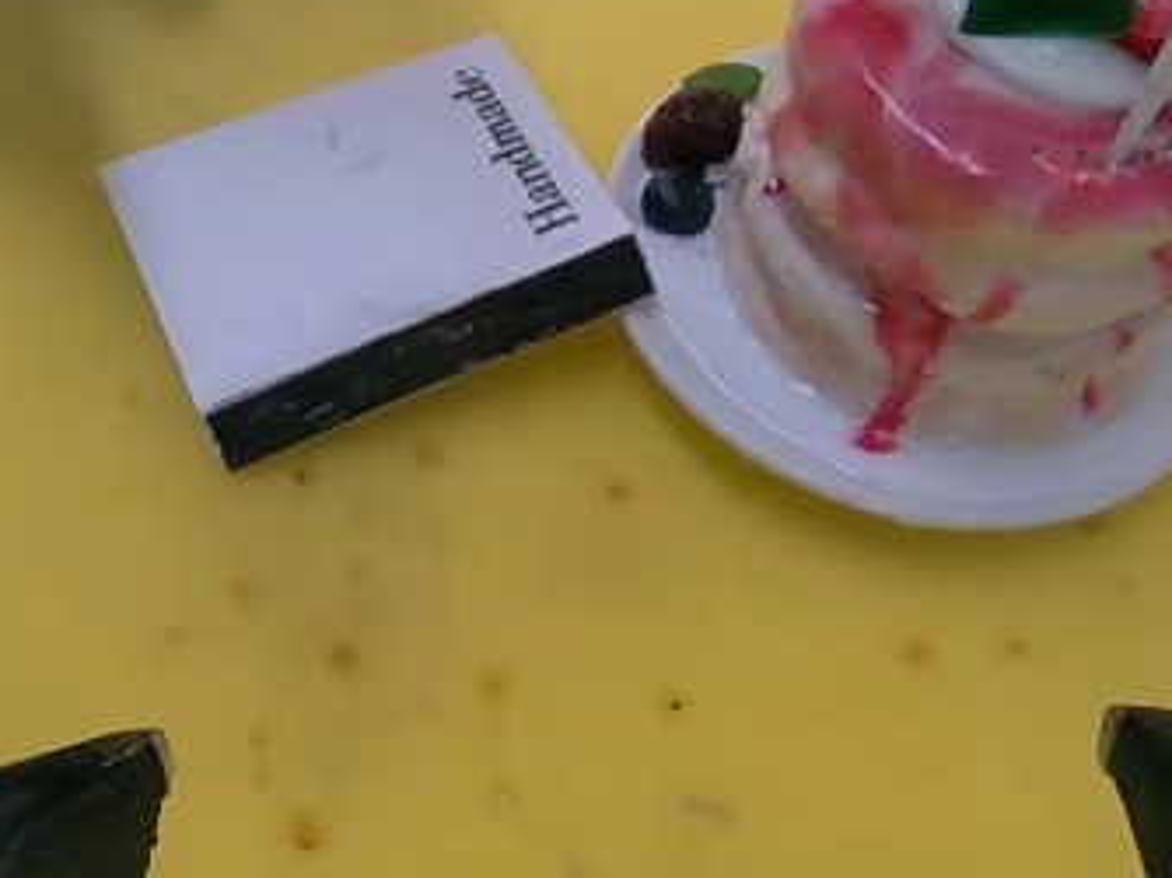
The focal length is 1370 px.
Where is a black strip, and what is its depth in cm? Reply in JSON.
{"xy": [603, 278], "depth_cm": 24.9}
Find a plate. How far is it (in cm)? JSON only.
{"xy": [694, 337], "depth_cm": 24.7}
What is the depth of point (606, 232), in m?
0.252
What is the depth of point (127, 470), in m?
0.237
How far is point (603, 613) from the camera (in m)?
0.233
